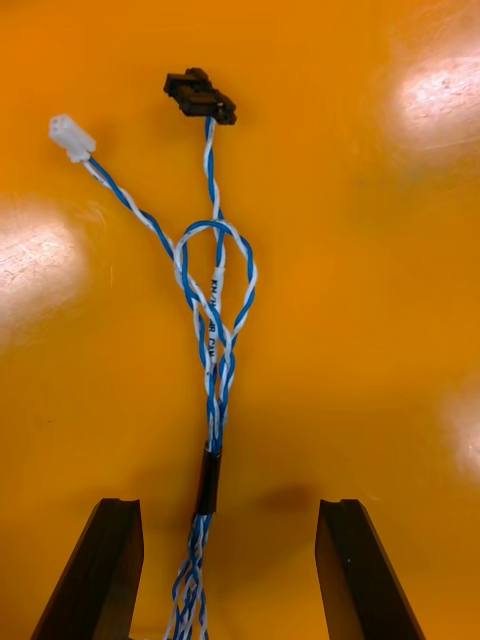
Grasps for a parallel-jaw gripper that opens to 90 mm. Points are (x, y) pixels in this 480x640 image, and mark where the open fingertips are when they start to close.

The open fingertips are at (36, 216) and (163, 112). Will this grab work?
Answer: No

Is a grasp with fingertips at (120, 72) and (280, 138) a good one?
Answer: Yes

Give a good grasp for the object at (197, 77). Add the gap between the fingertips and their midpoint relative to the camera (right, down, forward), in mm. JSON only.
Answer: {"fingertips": [[150, 160], [255, 49]], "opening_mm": 31, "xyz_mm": [-6, -45, 83]}

